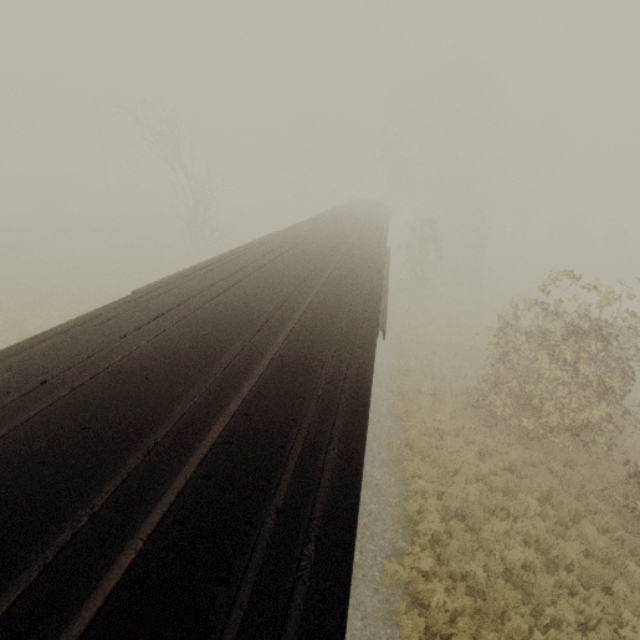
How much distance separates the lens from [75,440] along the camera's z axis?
7.76ft

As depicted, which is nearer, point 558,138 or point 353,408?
point 353,408

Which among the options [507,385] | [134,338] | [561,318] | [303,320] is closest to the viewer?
[134,338]

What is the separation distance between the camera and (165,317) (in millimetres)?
4479

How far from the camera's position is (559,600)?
23.5 feet

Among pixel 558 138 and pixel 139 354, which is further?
pixel 558 138

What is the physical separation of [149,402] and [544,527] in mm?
9857

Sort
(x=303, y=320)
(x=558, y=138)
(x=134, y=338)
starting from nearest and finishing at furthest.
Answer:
(x=134, y=338), (x=303, y=320), (x=558, y=138)

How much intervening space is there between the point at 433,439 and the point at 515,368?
3644 millimetres

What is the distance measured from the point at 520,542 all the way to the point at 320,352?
7.93m

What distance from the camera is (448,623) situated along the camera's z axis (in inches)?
255

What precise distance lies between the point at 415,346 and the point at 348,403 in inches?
610

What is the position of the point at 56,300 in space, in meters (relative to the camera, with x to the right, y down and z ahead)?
(-12.49, -0.87, 19.55)

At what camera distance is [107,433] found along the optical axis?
2463mm

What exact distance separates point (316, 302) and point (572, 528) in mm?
8373

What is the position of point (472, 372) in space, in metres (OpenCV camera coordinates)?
(6.42, 2.22, 16.28)

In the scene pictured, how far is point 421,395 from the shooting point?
49.0ft

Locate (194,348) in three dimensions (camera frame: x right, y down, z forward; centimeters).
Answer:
(-115, 27, 370)

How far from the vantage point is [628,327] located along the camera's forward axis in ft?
35.2

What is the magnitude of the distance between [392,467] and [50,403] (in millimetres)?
8931

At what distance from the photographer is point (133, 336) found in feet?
12.9

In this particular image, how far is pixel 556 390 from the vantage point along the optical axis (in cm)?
1037

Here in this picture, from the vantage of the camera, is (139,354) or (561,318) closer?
(139,354)
